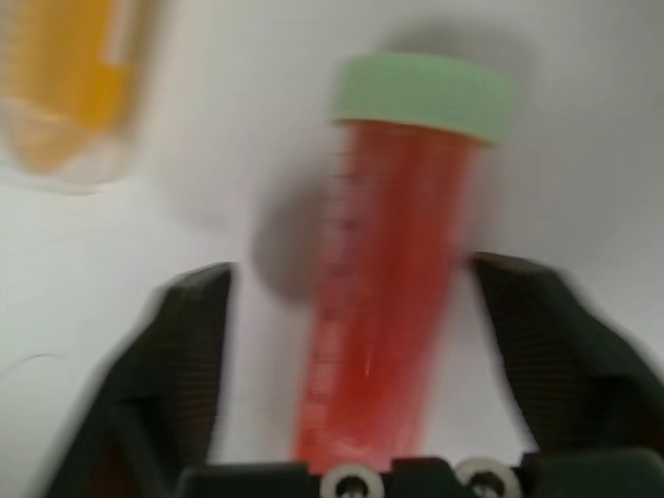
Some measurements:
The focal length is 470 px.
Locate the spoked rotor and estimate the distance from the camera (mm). I don't see any spoked rotor in this image.
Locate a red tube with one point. (389, 294)
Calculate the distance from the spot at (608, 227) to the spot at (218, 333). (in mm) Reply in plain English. Straight line: 92mm.
